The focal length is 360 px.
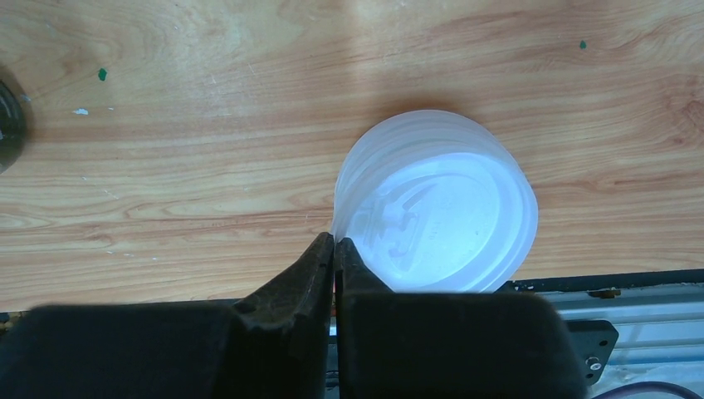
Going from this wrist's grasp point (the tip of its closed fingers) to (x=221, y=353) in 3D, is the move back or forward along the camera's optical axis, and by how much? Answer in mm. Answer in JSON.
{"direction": "back", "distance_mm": 114}

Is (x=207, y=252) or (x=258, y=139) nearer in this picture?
(x=258, y=139)

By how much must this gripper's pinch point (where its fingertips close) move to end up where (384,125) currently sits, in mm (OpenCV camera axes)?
(24, -53, 26)

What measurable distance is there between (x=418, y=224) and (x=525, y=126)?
0.09 meters

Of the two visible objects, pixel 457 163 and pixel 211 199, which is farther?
pixel 211 199

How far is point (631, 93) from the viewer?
18.2cm

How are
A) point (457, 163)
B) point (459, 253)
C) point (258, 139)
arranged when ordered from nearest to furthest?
point (457, 163) → point (459, 253) → point (258, 139)

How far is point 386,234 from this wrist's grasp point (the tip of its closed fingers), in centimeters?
2.8

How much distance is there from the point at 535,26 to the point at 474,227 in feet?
0.32

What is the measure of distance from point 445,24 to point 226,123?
0.12 metres

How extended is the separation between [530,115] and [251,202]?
6.39 inches

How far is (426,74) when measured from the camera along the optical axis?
0.579ft

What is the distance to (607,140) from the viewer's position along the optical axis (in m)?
0.20

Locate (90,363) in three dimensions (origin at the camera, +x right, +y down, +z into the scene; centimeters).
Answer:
(-2.2, 1.4, 3.1)

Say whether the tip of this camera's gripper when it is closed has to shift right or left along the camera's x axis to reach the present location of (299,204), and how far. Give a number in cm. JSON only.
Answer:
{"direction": "left", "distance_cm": 2.3}

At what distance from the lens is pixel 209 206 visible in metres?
0.21

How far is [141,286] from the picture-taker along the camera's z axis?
24.3cm

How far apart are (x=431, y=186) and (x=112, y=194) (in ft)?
0.60

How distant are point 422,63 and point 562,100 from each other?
0.253 ft

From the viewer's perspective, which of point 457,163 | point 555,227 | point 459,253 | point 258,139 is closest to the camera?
point 457,163

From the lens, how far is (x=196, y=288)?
245mm

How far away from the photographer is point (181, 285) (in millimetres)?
244

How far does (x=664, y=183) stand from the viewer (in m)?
0.21

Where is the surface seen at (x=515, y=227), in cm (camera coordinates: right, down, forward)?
(7.6, 1.4, 16.2)

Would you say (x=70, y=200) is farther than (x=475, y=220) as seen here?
Yes

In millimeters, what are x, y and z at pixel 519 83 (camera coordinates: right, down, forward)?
(86, -58, 179)

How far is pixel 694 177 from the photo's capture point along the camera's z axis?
0.21 meters
